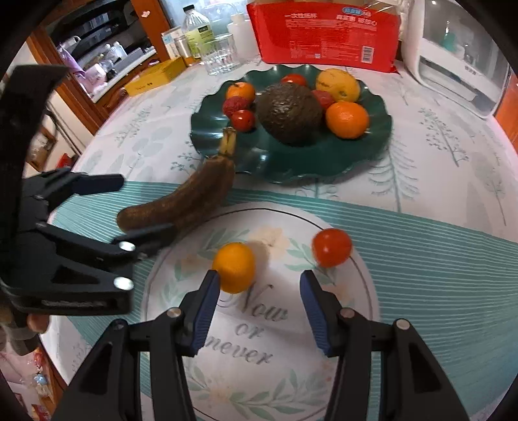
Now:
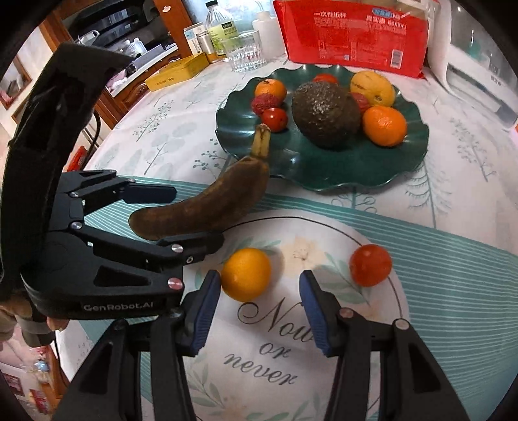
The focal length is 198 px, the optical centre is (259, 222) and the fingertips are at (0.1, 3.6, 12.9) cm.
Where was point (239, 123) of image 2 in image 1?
[212, 125]
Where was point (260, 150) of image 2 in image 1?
[226, 149]
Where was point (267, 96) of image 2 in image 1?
[237, 98]
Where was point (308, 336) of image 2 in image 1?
[279, 316]
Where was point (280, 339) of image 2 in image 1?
[253, 320]
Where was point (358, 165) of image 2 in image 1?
[320, 158]
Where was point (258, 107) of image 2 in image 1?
[228, 109]
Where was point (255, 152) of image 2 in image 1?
[223, 151]
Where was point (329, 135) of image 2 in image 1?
[290, 132]
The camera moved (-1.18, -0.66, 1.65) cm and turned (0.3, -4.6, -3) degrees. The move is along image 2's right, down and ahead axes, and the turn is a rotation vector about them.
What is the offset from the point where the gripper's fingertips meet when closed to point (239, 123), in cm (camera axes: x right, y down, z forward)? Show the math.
In image 1: (212, 125)
Lens distortion: too large to triangulate
Depth ≈ 20.6 cm
Right of the camera ≈ -2.3 cm
Down from the camera ≈ -11.4 cm
From the fingertips = (right, down, depth) - fingertips = (-2.3, -11.4, 20.6) - (0.1, 3.6, 12.9) = (-2.4, -15.0, 7.7) cm
Would closing now pinch that exact spot? no
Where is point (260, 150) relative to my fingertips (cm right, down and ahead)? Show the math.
In image 1: (226, 149)
Lens distortion: too large to triangulate
Depth ≈ 13.5 cm
Right of the camera ≈ 0.0 cm
Down from the camera ≈ -5.2 cm
From the fingertips = (right, down, depth) - fingertips = (0.0, -5.2, 13.5) - (0.1, 3.6, 12.9) = (-0.1, -8.8, 0.6) cm
Would closing now pinch that exact spot? no
